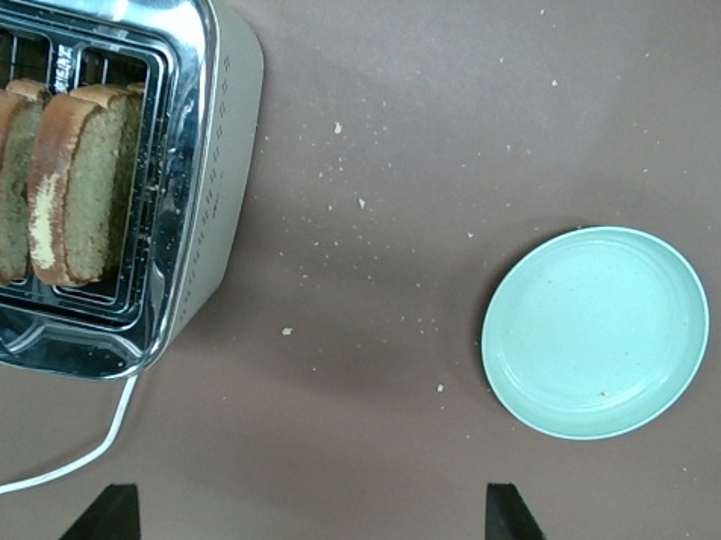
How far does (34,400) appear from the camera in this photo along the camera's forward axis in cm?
54.9

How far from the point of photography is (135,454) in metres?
0.564

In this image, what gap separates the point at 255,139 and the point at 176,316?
0.632ft

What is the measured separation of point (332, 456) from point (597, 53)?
0.427 m

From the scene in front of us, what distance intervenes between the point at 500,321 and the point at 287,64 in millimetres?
285

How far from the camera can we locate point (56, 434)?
1.829 ft

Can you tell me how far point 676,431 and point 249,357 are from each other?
0.413 metres

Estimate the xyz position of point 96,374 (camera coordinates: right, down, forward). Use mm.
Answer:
(-160, 63, 351)

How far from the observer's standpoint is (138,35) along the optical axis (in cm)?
30.1

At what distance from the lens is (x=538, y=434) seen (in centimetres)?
56.2

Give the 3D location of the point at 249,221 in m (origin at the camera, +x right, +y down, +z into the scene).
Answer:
(-0.097, -0.042, 0.508)

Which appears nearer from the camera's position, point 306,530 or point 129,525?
point 129,525

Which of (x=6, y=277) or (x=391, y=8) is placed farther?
(x=391, y=8)

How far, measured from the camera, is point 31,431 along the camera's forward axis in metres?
0.557

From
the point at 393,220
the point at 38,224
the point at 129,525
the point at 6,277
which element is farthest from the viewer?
the point at 393,220

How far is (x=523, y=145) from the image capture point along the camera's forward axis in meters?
0.494

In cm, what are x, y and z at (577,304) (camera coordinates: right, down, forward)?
(19.3, 3.1, 52.4)

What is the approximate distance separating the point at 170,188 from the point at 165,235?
0.027 metres

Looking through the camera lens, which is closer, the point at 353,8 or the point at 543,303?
the point at 353,8

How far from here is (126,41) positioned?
11.90 inches

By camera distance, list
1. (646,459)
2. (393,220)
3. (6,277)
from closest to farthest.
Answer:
(6,277)
(393,220)
(646,459)

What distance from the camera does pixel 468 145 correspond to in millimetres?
494

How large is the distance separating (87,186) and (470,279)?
332 millimetres
